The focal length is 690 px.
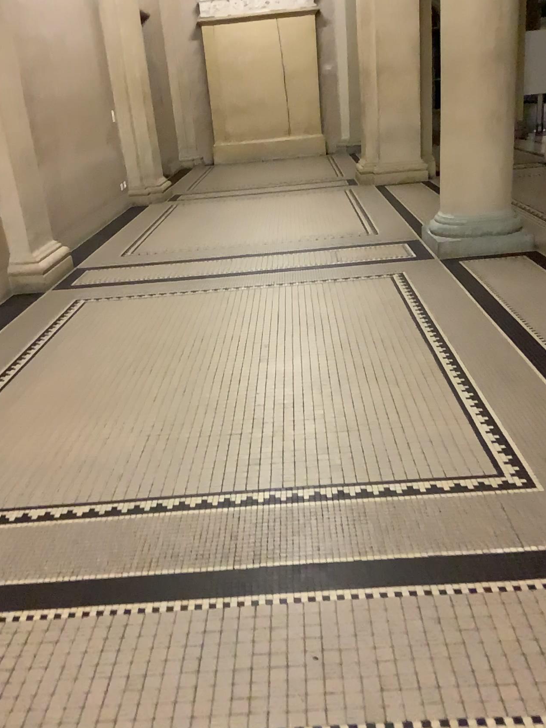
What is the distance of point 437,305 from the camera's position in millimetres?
4206

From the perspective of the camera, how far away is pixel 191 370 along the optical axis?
3.57 meters

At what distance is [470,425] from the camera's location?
275 cm

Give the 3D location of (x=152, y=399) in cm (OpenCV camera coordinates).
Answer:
(-57, 17, 328)

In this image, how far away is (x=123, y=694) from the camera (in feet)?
5.49

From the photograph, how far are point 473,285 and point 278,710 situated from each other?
346cm

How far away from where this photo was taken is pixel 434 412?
2.89 m

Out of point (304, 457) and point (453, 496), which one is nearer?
point (453, 496)

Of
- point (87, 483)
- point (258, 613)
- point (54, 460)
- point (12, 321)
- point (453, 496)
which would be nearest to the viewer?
point (258, 613)

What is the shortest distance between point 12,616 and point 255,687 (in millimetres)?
759

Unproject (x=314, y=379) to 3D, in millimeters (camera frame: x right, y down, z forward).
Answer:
(199, 76, 3316)

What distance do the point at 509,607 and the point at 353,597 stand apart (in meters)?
0.41

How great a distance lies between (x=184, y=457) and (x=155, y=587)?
30.2 inches

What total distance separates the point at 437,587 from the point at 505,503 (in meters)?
0.48

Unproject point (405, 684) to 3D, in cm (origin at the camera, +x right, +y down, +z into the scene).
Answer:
(31, 75, 162)

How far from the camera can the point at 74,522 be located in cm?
238

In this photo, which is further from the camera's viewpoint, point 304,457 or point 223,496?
point 304,457

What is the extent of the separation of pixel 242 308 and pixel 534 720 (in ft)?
10.8

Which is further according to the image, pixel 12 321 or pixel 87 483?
pixel 12 321

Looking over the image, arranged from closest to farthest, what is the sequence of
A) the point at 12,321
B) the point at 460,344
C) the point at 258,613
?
the point at 258,613, the point at 460,344, the point at 12,321

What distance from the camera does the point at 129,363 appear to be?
3.73m

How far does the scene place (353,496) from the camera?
7.77ft

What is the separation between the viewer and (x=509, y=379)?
3106mm
